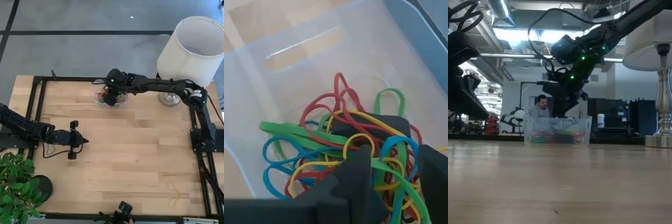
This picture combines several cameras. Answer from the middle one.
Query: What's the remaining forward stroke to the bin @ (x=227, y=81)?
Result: 10.0cm
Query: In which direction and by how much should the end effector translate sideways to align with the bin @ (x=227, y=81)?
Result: left 13.7cm
